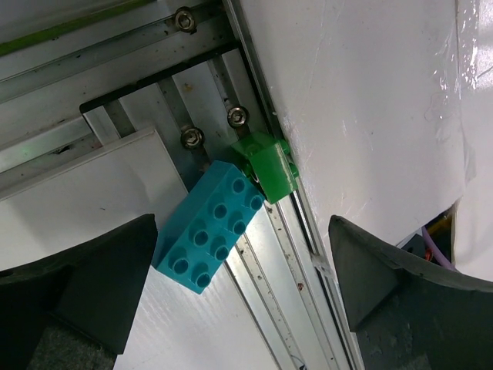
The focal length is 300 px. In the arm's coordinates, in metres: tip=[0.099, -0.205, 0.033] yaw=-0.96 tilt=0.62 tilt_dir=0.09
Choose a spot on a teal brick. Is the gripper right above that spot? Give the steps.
Teal brick: at (204, 235)
Where the gripper would land: (235, 212)
Gap right in the image ≈ -0.018 m
Gap up in the image ≈ -0.006 m
Image right, in the arm's axes = (cos(yaw), sin(yaw)) = (cos(-0.96), sin(-0.96)) = (0.574, -0.819)
Image up, in the arm's axes = (-sin(yaw), cos(yaw)) = (0.819, 0.574)
Move = gap right × image right + gap up × image up = -0.018 × (0.574, -0.819) + (-0.006) × (0.819, 0.574) = (-0.015, 0.011) m
Goal = tip + move = (0.099, -0.205) + (-0.015, 0.011) = (0.084, -0.194) m
Distance to move = √((-0.015)² + 0.011²) = 0.019 m
Lined up (within 0.02 m)? 0.019 < 0.02, so yes
